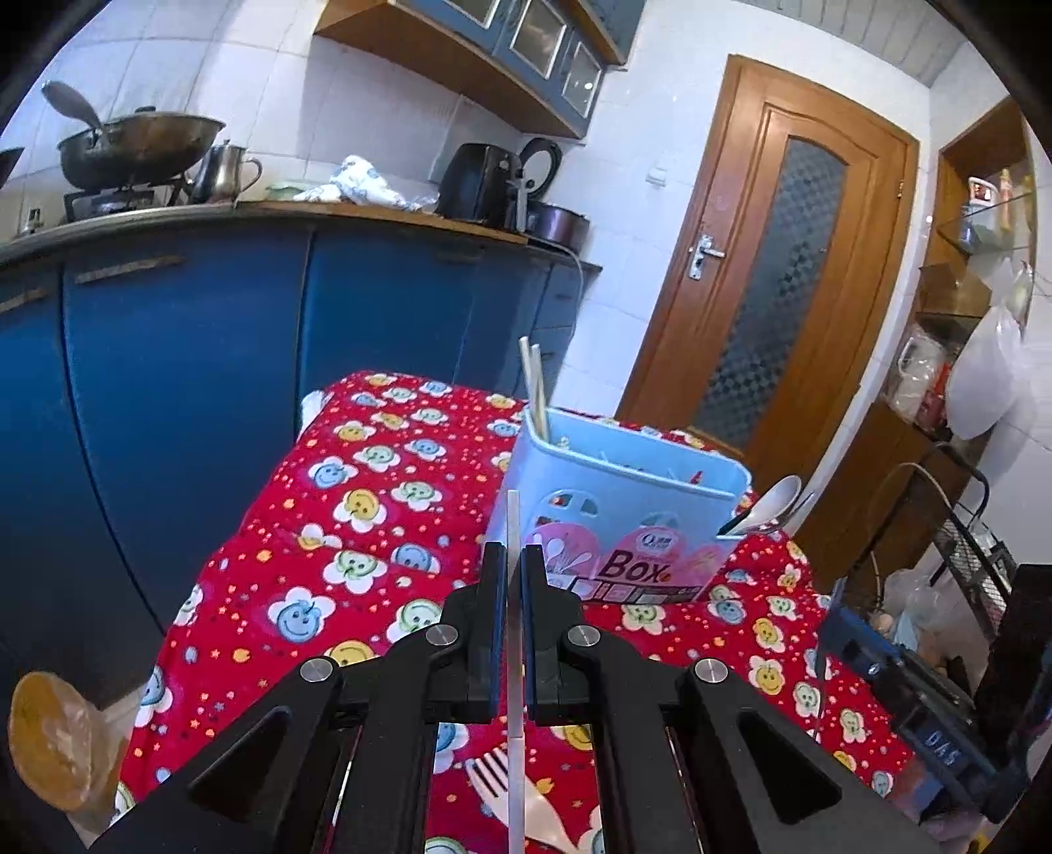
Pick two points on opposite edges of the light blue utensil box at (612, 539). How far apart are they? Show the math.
Real span ≈ 12.8 cm
Endpoints: (594, 599), (645, 431)
Span in the image = sqrt((645 - 594)^2 + (599 - 431)^2) = 176 px
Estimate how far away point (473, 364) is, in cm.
108.6
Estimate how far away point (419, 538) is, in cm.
30.0
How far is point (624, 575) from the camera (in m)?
0.27
